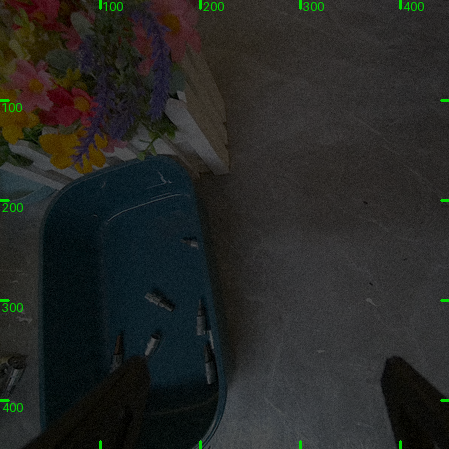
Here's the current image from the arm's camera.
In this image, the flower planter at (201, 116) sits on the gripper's left.
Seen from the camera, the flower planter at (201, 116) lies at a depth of 23cm.
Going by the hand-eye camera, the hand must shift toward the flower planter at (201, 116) up.
